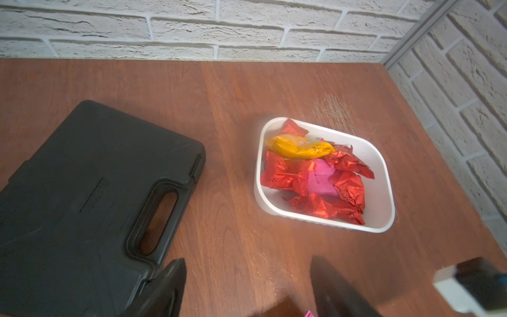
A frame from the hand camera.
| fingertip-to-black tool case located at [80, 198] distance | 0.230 m |
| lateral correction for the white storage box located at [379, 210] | Right |
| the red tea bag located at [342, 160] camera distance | 0.309 m |
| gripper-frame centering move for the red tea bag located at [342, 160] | 0.162 m right, then 0.047 m down |
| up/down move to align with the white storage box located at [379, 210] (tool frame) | 0.125 m down |
